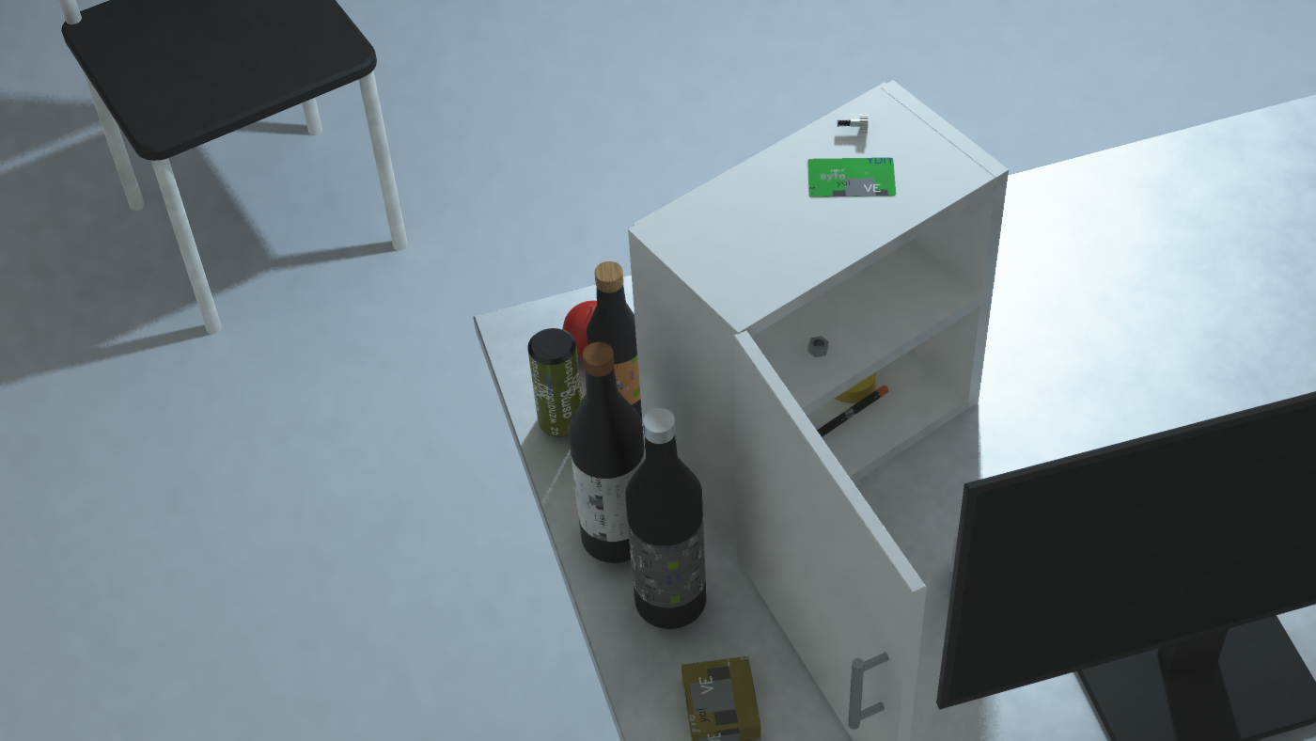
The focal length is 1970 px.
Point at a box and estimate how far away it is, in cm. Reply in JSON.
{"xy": [721, 701], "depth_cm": 197.1}
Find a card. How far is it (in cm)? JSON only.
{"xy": [851, 177], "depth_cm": 196.5}
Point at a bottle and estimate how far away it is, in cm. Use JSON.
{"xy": [603, 457], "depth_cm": 197.6}
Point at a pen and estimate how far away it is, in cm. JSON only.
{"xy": [853, 410], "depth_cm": 220.6}
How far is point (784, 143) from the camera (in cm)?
200.2
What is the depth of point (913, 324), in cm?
206.6
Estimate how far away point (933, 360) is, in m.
2.24
